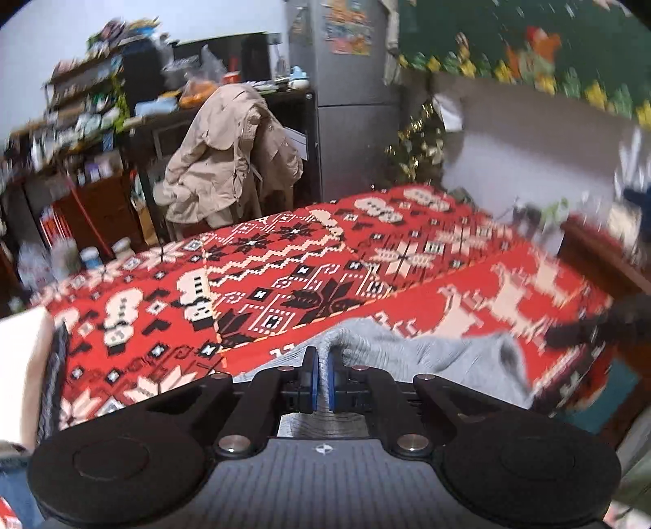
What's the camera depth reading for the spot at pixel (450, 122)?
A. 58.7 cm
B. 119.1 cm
B

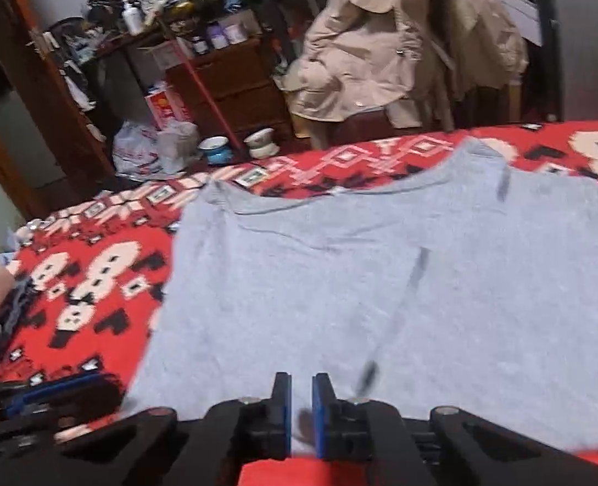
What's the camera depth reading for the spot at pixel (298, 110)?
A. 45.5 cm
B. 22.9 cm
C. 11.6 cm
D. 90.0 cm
D

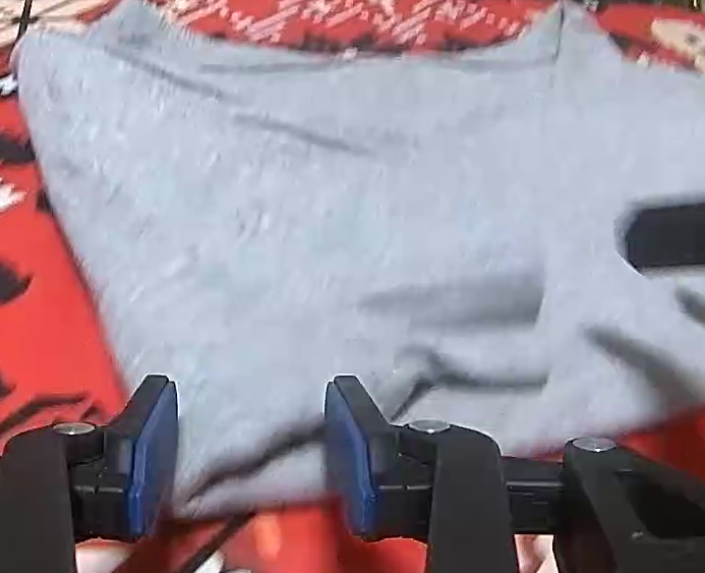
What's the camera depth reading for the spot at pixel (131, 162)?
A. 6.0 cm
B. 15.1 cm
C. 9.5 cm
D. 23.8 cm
D

